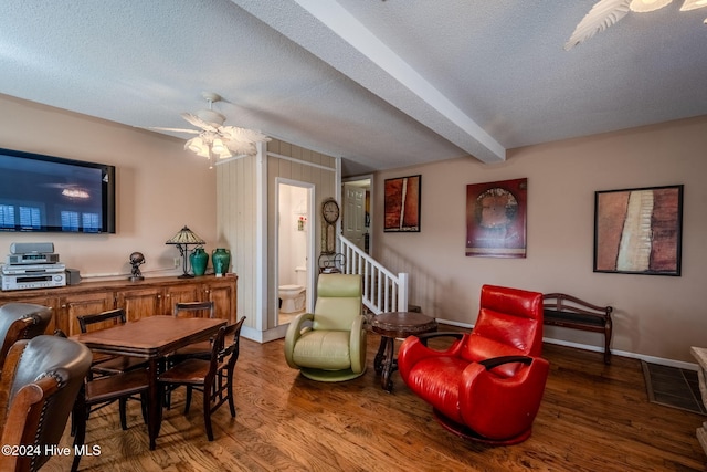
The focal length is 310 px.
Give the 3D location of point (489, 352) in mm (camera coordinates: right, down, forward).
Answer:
(1100, 935, 2492)

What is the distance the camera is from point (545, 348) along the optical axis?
4078 millimetres

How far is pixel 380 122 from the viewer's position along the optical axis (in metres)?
3.63

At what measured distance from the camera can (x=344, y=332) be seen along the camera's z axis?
10.7 feet

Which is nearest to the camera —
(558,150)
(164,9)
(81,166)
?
(164,9)

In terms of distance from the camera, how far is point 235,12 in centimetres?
189

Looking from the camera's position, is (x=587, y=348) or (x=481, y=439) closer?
(x=481, y=439)

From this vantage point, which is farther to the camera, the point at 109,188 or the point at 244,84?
the point at 109,188

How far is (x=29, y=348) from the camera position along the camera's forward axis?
1.19m

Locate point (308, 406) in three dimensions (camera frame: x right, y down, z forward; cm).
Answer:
(-37, 141, 257)

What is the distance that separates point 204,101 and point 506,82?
2.82 metres

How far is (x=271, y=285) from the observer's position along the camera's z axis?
14.0ft

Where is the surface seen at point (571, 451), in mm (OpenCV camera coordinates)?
(1449, 1430, 2053)

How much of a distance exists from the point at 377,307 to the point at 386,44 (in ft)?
11.7

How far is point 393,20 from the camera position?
1941 millimetres

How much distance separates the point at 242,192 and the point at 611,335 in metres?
5.10

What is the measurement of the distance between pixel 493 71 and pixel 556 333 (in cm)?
360

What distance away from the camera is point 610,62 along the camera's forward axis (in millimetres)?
2357

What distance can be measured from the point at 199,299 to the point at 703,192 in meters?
6.02

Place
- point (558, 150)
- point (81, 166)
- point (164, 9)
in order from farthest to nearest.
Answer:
point (558, 150)
point (81, 166)
point (164, 9)

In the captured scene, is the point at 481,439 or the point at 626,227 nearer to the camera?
the point at 481,439

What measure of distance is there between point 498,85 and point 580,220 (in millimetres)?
2444

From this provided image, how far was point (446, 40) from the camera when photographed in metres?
2.12
